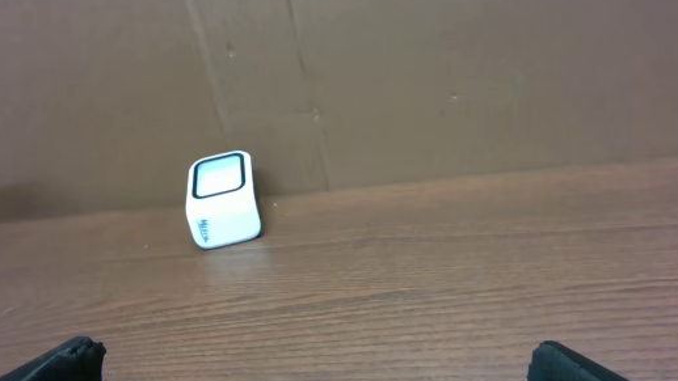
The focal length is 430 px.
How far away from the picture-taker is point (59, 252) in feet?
2.065

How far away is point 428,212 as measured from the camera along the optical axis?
53.5 cm

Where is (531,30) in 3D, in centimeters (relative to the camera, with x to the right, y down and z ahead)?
(23.0, -19.1, 51.9)

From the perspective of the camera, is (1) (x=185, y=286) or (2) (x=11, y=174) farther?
(2) (x=11, y=174)

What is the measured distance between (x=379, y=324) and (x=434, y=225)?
0.173 metres

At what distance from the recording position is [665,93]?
523 millimetres

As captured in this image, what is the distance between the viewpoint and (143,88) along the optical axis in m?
0.649

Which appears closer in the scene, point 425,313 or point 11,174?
point 425,313

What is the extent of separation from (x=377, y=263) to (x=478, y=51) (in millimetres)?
298

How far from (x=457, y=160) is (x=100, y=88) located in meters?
0.560

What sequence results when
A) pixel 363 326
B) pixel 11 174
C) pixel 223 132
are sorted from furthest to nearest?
pixel 11 174 > pixel 223 132 > pixel 363 326

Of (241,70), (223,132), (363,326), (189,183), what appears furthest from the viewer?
(223,132)

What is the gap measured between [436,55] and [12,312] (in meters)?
0.611

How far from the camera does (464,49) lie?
1.774 feet

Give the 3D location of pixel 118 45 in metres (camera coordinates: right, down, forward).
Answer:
(-0.327, -0.216, 0.626)

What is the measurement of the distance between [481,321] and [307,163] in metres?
0.377

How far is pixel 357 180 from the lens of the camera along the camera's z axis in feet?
2.127

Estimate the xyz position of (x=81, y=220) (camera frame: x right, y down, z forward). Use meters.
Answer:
(-0.457, 0.054, 0.737)

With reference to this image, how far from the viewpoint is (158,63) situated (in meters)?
0.627

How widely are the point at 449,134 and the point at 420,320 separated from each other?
0.308 m

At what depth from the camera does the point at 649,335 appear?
1.004 ft

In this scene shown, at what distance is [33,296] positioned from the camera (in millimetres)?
521

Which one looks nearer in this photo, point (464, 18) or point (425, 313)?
point (425, 313)
